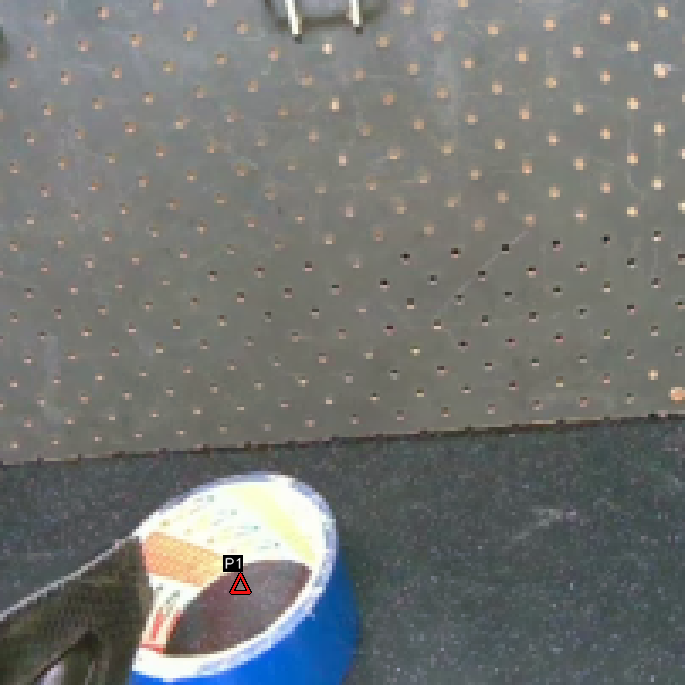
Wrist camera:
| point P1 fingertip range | 212 millimetres |
